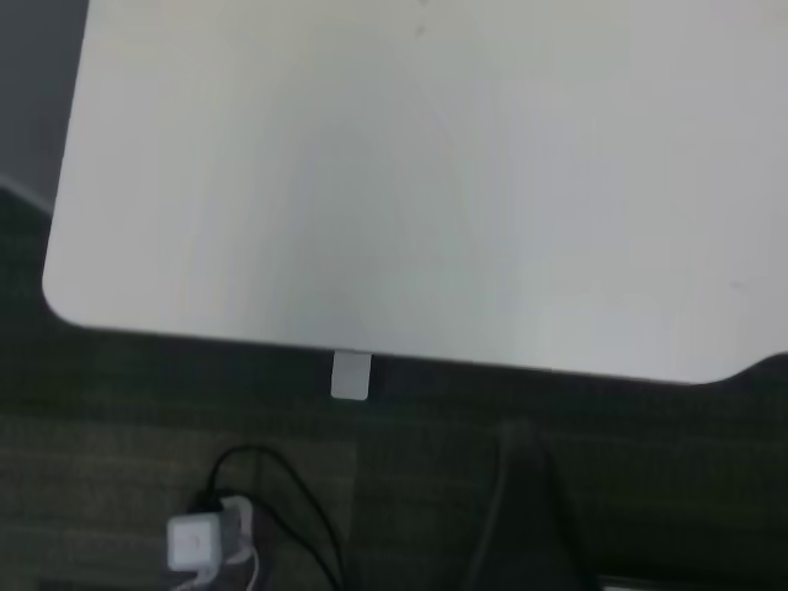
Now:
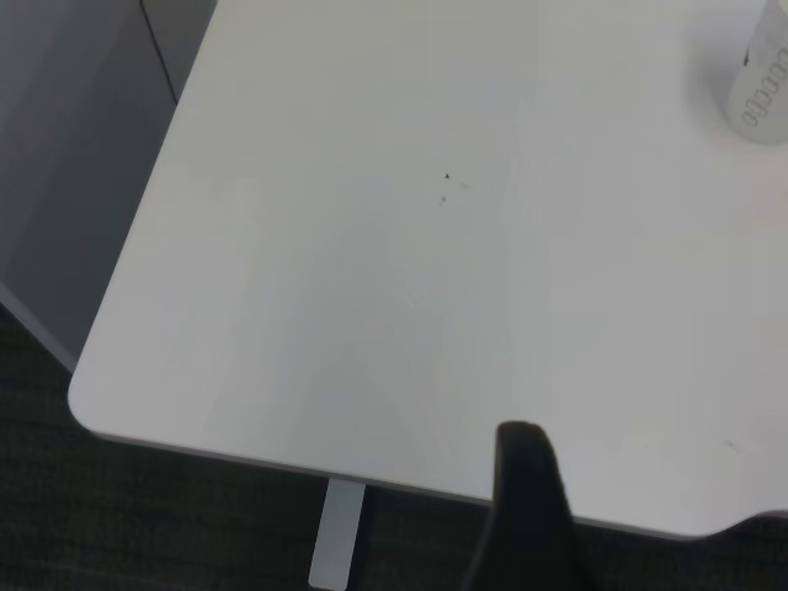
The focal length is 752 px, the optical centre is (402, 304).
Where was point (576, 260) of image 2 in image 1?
[577, 90]
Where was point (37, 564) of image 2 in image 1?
[70, 398]
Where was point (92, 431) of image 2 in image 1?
[76, 324]
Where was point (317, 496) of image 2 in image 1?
hidden
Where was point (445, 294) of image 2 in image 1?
[431, 145]
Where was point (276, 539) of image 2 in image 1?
[294, 358]
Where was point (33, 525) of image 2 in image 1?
[59, 362]
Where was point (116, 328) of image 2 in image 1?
[79, 211]
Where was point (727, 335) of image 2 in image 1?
[742, 165]
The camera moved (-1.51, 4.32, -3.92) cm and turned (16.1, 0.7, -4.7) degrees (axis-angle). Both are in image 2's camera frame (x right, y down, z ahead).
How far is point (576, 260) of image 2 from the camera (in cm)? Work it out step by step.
Same point in image 1: (577, 90)
Lens distortion: small
Corrected for the turn = (577, 90) rotated by (-16.1, -0.7, 4.7) degrees = (569, 321)
Disparity in y = 321 - 260 = 61 px
Pixels from centre = 321 - 304 = 17 px
Depth = (focal length × move down - pixels from centre × move ahead) / disparity = (752 × 4.32 - 17 × (-3.92)) / 61 = (3248.64 - (-66.64)) / 61 = 3315.28 / 61 = 54.3 cm
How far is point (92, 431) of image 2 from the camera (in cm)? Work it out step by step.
Same point in image 1: (76, 324)
Lens distortion: small
Corrected for the turn = (76, 324) rotated by (-16.1, -0.7, 4.7) degrees = (41, 514)
Disparity in y = 514 - 431 = 83 px
Pixels from centre = 514 - 304 = 210 px
Depth = (focal length × move down - pixels from centre × move ahead) / disparity = (752 × 4.32 - 210 × (-3.92)) / 83 = (3248.64 - (-823.2)) / 83 = 4071.84 / 83 = 49.1 cm
